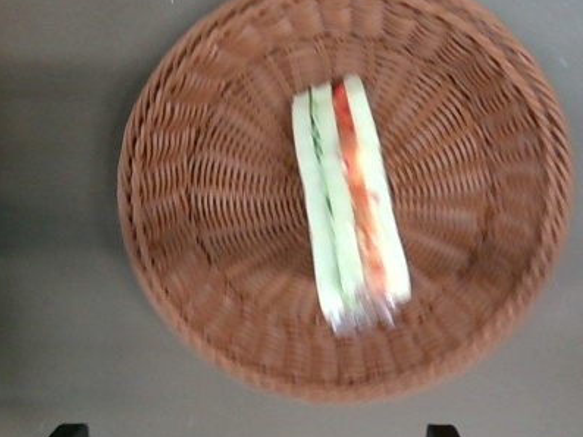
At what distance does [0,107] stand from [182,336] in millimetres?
206

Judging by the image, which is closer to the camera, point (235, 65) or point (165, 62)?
point (165, 62)

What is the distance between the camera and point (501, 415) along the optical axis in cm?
48.2

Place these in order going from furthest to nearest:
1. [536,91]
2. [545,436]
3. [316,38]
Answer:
[545,436], [316,38], [536,91]

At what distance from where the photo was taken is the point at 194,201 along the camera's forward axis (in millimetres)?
419

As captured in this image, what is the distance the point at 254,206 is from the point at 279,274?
0.188 feet

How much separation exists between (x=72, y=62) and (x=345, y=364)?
290mm

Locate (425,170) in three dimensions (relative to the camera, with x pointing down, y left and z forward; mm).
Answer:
(-33, -93, 395)

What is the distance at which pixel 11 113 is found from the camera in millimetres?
410

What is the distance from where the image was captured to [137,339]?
1.536 feet

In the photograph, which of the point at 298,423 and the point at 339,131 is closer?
the point at 339,131

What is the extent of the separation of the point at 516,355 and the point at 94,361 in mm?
353

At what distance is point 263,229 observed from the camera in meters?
0.422

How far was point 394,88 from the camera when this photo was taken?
38.3 cm

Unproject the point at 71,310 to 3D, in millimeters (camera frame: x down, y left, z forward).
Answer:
(75, 178, 461)

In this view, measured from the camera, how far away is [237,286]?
1.424 ft

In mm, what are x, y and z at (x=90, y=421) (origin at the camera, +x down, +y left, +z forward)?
(180, 178, 497)

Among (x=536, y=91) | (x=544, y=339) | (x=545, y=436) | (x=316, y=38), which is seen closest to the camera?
(x=536, y=91)

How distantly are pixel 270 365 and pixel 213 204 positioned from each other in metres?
0.127

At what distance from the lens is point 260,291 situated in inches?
17.16

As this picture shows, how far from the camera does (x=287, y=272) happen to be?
0.433 metres

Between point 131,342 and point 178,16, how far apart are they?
0.842 ft

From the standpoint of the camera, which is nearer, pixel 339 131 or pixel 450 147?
pixel 339 131
